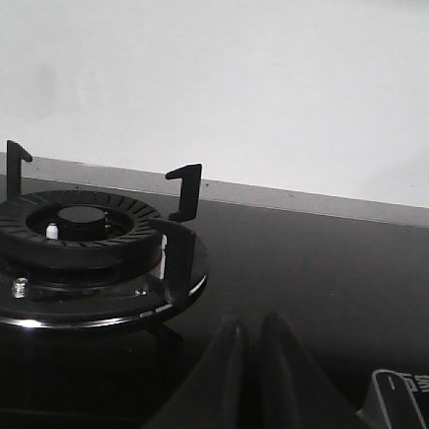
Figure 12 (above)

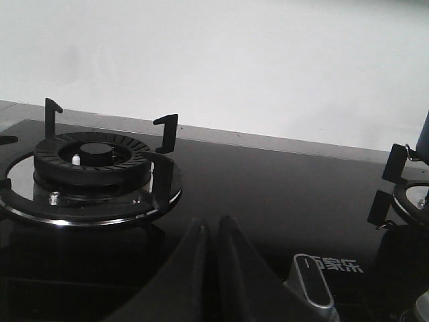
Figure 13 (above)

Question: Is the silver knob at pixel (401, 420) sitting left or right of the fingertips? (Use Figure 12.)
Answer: Right

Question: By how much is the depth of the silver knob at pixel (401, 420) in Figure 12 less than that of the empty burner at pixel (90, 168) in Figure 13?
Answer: 0.119 meters

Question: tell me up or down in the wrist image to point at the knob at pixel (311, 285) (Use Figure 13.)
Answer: Down

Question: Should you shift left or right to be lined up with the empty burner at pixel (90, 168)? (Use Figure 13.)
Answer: Left

